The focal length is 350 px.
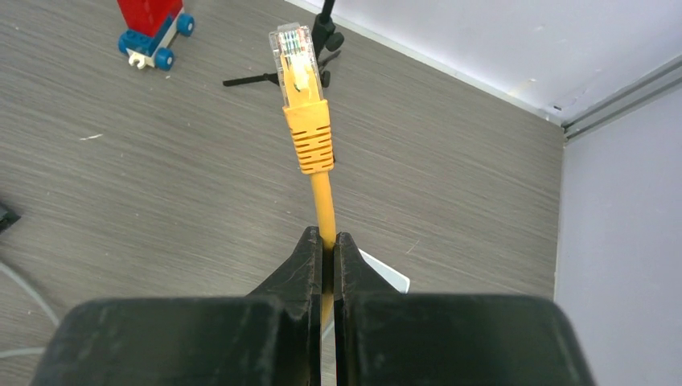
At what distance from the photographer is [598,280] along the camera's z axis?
49.2cm

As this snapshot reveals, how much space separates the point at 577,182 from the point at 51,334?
2.491ft

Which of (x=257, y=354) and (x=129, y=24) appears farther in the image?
(x=129, y=24)

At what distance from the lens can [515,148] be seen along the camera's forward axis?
58.9 centimetres

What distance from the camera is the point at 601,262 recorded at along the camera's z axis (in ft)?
1.64

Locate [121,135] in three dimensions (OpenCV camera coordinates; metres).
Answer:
(-0.267, -0.077, 0.429)

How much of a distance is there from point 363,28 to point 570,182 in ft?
1.45

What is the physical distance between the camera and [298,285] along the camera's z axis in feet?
0.28

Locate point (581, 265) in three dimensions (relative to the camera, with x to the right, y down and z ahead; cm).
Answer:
(37.3, 10.4, 52.6)

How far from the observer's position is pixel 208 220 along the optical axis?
1.395 ft

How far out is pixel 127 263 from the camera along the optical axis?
1.276ft

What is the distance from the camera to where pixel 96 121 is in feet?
1.40

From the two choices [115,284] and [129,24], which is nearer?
[115,284]

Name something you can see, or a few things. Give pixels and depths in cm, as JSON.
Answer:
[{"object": "plug", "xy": [299, 88], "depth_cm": 10.4}]

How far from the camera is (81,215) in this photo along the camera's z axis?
391mm

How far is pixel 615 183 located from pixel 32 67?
0.82 m

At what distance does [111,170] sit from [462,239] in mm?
473

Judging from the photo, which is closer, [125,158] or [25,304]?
[25,304]
